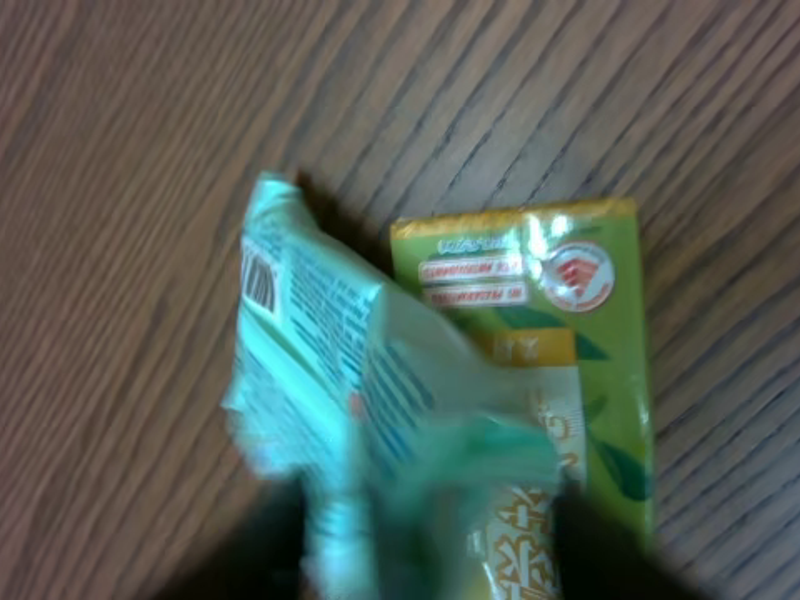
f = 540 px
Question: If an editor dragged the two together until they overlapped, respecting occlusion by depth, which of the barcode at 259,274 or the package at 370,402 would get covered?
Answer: the barcode

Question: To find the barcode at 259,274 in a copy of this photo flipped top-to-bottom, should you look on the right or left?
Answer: left

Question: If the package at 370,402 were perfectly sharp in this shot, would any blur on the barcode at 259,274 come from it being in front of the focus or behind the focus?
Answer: behind the focus

